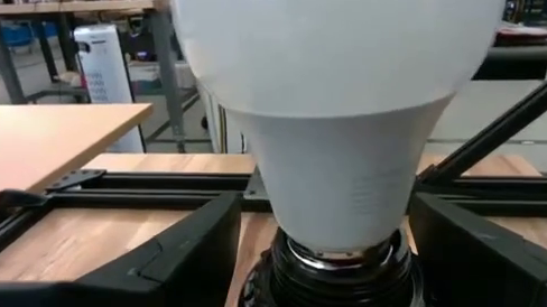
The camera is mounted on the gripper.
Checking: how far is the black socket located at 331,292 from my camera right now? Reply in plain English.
From where the picture was taken, the black socket located at 331,292 is about 80 mm away.
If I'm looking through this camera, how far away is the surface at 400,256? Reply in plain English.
The picture puts the surface at 400,256 at a depth of 85 mm.
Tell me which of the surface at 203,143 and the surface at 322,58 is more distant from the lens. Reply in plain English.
Comparing the surface at 203,143 with the surface at 322,58, the object at greater depth is the surface at 203,143.
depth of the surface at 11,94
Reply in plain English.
The camera sees the surface at 11,94 at a depth of 2546 mm.
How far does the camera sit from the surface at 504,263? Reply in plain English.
The camera is separated from the surface at 504,263 by 64 mm.
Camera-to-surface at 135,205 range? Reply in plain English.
Measured from the camera, the surface at 135,205 is 520 mm away.
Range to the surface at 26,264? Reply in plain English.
From where the picture was taken, the surface at 26,264 is about 429 mm away.
